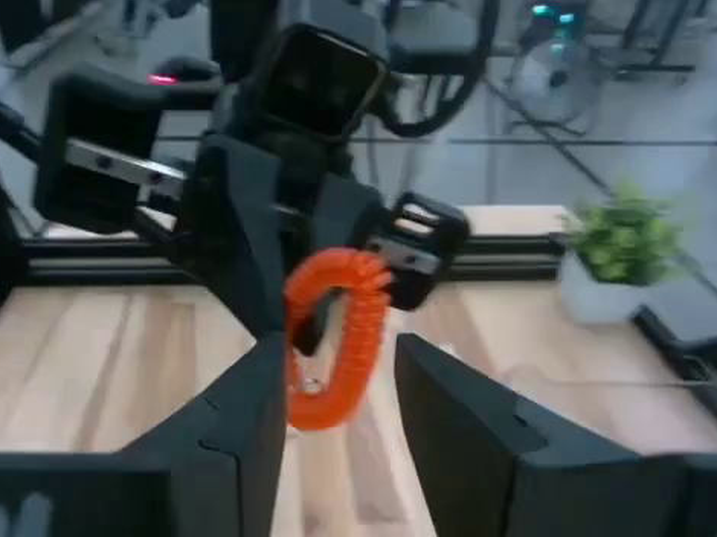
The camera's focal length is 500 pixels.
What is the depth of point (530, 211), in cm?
74.8
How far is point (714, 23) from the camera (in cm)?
470.7
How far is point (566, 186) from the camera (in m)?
2.71
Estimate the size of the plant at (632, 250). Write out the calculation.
True span ≈ 9.7 cm
Edge pixels: (609, 201), (648, 283)
Span in the image = √((648 − 609)² + (283 − 201)²) = 91 px
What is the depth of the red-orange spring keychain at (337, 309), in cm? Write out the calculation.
True span ≈ 4.9 cm
Edge pixels: (337, 247), (337, 423)
Span in the image = 423 − 247 = 176 px
Depth = focal length × true span / span in the image = 500 × 4.9 / 176 = 13.9 cm
